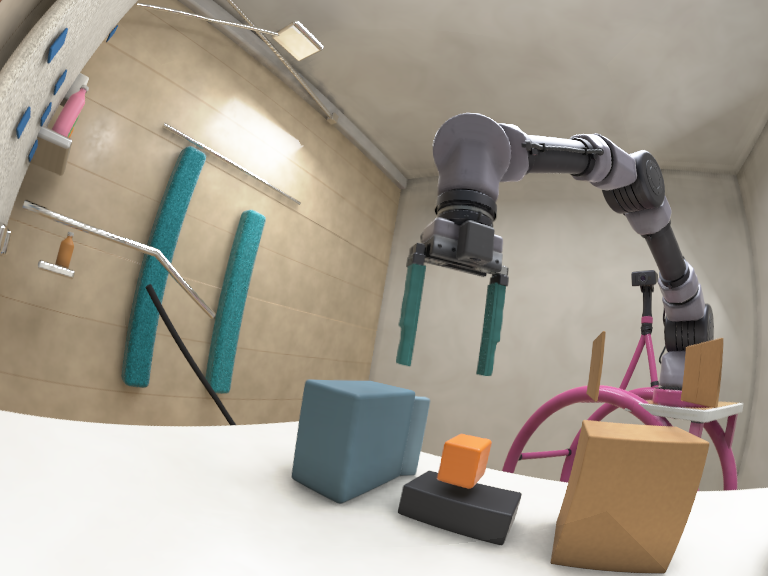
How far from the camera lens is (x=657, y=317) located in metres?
1.749

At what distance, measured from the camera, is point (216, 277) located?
1.580 meters

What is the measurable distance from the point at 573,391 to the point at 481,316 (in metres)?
1.625

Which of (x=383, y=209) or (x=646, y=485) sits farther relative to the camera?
(x=383, y=209)

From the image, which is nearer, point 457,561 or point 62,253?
point 457,561

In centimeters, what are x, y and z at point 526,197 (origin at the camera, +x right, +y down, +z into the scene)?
(117.2, -74.4, 247.6)

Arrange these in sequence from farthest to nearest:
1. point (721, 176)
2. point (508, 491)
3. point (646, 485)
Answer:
point (721, 176) → point (508, 491) → point (646, 485)

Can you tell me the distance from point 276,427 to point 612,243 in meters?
2.480

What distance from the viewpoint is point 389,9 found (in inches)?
50.82

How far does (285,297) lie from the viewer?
200.6cm

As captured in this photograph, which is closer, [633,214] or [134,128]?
[633,214]

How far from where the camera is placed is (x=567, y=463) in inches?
43.70

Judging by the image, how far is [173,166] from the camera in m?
1.304

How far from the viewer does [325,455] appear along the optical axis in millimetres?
323

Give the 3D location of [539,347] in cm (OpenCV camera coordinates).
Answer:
(111.8, 42.8, 217.2)

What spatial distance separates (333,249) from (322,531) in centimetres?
221.0

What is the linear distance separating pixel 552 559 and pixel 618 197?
0.571 metres

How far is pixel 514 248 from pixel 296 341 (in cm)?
176.3

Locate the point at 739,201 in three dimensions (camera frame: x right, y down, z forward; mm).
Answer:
(2816, -685, 1448)

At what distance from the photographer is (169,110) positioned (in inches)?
48.14

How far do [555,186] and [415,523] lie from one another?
270.9cm

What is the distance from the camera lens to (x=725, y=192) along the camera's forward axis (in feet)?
5.024

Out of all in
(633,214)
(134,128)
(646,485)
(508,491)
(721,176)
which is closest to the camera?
(646,485)
